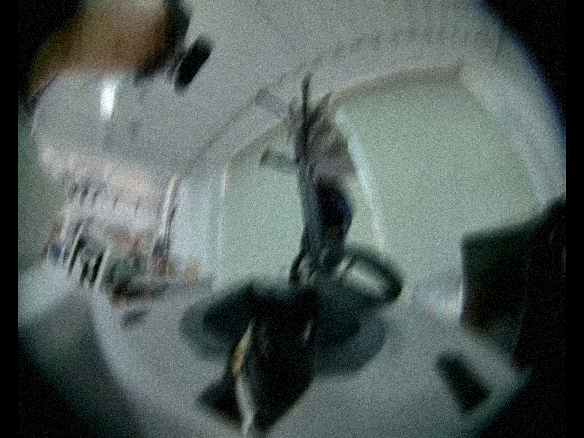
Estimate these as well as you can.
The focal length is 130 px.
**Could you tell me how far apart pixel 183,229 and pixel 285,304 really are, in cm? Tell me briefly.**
293.6 cm

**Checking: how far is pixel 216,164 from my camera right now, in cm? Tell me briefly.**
Looks like 183.9 cm.

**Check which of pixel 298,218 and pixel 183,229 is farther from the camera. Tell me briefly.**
Pixel 183,229 is the farther one.

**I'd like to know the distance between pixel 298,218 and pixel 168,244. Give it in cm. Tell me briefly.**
Straight line: 378.8 cm.

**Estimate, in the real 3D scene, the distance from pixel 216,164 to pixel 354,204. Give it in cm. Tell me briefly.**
It's about 202.6 cm.

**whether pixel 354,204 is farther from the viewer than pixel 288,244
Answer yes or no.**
no

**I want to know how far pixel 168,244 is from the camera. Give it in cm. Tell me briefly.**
That's 279.2 cm.

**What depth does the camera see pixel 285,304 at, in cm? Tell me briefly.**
7.8 cm, roughly.

